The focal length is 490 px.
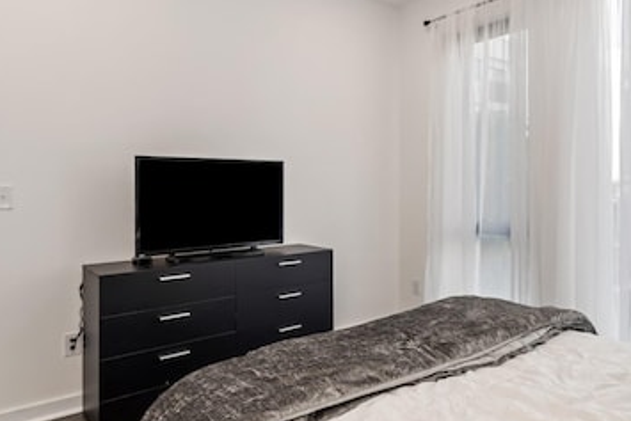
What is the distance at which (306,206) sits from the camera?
12.1 feet

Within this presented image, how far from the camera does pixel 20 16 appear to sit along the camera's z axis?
8.51 feet

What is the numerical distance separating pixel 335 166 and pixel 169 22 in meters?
1.54

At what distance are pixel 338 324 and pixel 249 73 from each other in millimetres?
2040

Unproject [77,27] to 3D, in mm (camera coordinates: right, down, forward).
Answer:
(-1284, -1002, 2741)

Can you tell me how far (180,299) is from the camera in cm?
263

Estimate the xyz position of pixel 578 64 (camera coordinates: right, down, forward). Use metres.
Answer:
(1.54, -0.85, 2.71)

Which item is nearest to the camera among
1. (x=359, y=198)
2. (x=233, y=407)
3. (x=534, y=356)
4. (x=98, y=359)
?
(x=233, y=407)

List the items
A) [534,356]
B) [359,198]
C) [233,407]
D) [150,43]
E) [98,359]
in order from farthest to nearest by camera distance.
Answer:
[359,198], [150,43], [98,359], [534,356], [233,407]

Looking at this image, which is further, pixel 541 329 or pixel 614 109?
pixel 614 109

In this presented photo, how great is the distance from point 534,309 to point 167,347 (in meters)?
1.79

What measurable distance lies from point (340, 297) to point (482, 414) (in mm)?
2664

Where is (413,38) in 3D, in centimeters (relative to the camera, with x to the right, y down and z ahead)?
(82, -144, 397)

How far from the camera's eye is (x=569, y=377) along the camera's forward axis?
4.91ft

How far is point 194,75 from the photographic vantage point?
3.13 metres

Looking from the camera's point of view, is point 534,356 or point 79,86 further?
point 79,86

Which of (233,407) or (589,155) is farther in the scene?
(589,155)

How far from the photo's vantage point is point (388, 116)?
4115 millimetres

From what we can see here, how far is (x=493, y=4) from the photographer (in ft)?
10.6

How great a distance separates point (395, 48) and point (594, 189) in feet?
6.98

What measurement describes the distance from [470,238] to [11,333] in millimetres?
2806

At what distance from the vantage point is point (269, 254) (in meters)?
3.03

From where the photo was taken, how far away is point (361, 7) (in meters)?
3.90
